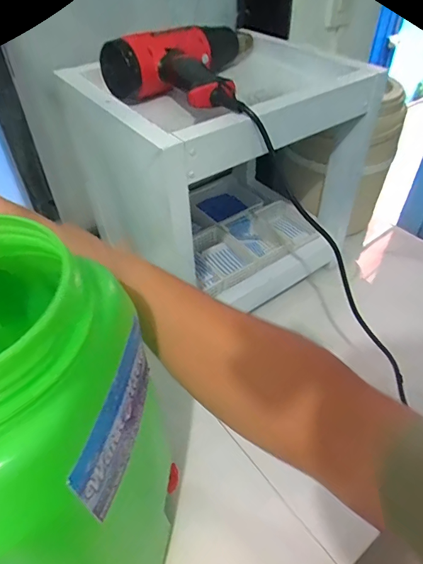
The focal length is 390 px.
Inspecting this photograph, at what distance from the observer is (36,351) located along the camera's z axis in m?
0.16

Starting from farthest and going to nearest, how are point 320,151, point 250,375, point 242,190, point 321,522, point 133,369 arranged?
point 242,190 > point 320,151 > point 321,522 > point 250,375 > point 133,369

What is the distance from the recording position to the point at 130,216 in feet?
1.88

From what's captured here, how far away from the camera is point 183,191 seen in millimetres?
428

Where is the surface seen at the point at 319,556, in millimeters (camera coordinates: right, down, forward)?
(124, 316, 454)

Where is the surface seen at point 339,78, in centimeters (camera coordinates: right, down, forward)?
(16.8, -26.6, 51.7)

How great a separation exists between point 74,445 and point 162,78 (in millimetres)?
473

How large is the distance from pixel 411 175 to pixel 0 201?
1.94m

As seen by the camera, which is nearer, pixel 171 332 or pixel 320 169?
pixel 171 332

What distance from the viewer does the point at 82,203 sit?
732 millimetres

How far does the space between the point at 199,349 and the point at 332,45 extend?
2.431ft

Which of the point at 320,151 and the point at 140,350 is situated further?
the point at 320,151

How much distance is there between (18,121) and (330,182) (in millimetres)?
500

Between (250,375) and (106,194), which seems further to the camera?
(106,194)

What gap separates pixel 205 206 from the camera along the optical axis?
2.821 ft

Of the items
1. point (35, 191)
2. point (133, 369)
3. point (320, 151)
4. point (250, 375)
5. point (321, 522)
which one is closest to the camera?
point (133, 369)

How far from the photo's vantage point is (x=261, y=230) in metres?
0.73

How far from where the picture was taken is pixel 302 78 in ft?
1.88

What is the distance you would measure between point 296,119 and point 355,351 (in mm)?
412

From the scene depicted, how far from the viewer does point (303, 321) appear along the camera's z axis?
69.3 cm

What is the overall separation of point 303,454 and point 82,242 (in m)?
0.24

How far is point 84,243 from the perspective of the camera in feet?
1.01

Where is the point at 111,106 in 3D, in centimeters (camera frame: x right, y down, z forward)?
(-11.8, -20.7, 46.5)
